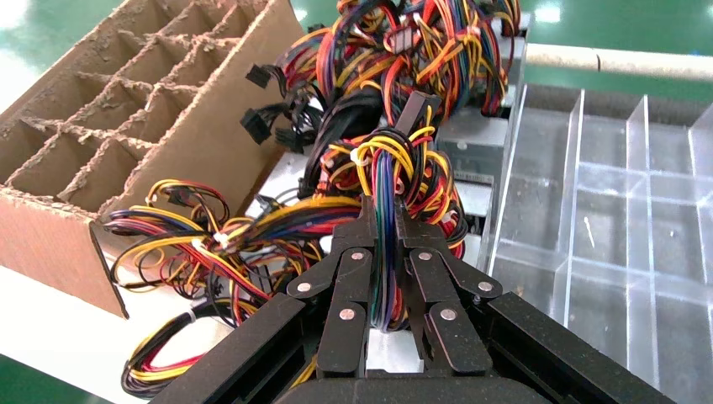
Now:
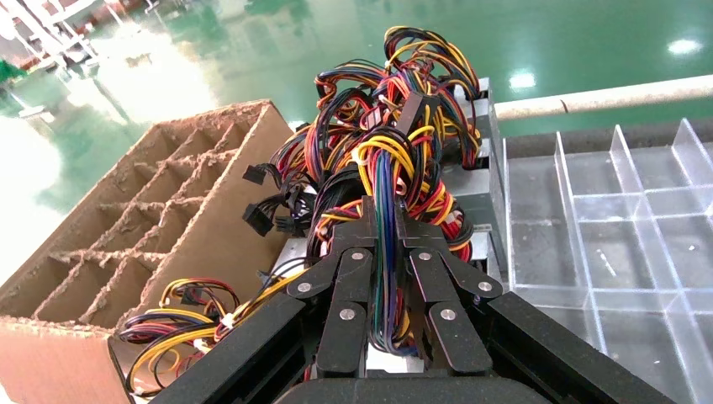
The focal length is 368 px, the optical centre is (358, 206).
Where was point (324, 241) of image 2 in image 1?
[326, 171]
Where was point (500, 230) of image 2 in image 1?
[501, 183]
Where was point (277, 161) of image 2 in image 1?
[284, 63]
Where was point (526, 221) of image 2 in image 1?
[525, 177]
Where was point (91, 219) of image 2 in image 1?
[67, 86]
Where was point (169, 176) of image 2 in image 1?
[158, 53]
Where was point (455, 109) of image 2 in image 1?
[492, 48]
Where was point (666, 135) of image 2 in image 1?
[688, 115]
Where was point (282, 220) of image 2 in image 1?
[282, 132]
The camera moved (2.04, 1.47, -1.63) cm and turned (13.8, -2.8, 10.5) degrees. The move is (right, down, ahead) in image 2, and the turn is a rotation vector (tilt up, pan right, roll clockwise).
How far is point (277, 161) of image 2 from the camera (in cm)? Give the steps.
In image 1: (284, 63)
Lens distortion: small
Without the rotation = (284, 63) rotated by (-13.8, 2.8, -10.5) degrees = (291, 171)
Parallax in x = 291 - 277 = 14 px
Pixels from centre = 291 - 358 = -67 px
Depth = (focal length * move right - pixels from centre * move ahead) / parallax = (368 * 2.04 - (-67) * (-1.63)) / 14 = (750.72 - 109.21) / 14 = 641.51 / 14 = 45.8 cm
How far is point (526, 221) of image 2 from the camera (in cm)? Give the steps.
In image 1: (525, 177)
Lens distortion: small
Without the rotation = (525, 177) rotated by (-13.8, 2.8, -10.5) degrees = (547, 233)
Parallax in x = 547 - 526 = 21 px
Pixels from centre = 547 - 358 = 189 px
Depth = (focal length * move right - pixels from centre * move ahead) / parallax = (368 * 2.04 - 189 * (-1.63)) / 21 = (750.72 - (-308.07)) / 21 = 1058.79 / 21 = 50.4 cm
